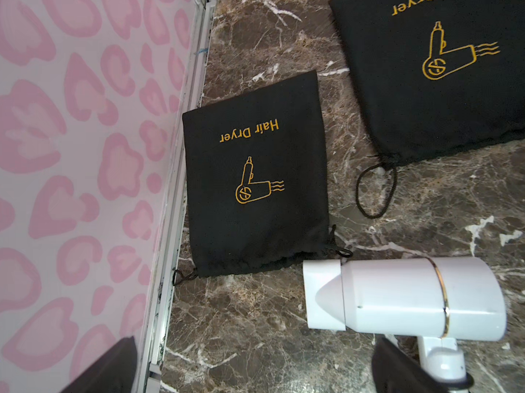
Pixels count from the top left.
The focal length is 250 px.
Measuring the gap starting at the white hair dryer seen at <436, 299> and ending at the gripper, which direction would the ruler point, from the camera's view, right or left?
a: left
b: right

a

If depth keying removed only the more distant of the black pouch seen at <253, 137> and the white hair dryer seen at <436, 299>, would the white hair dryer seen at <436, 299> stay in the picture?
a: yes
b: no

a

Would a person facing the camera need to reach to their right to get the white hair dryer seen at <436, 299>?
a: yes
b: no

b

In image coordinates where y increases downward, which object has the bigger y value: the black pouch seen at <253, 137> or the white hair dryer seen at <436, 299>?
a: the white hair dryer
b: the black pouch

a

